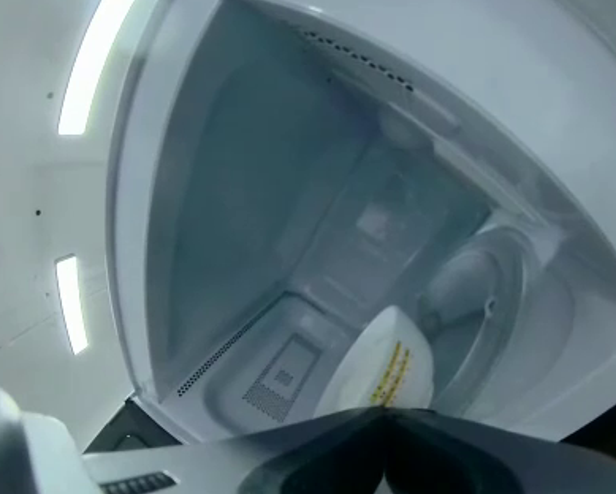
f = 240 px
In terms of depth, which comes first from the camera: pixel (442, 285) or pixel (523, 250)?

Closer: pixel (523, 250)

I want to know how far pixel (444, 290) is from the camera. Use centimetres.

Roughly 20.3 cm from the viewpoint.

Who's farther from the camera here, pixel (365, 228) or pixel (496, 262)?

Pixel (365, 228) is further.

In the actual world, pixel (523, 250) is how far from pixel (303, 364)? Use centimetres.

Estimated: 30.5 cm.

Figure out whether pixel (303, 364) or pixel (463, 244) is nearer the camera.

That would be pixel (463, 244).

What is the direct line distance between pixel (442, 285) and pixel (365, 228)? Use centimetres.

It comes to 15.5 cm.

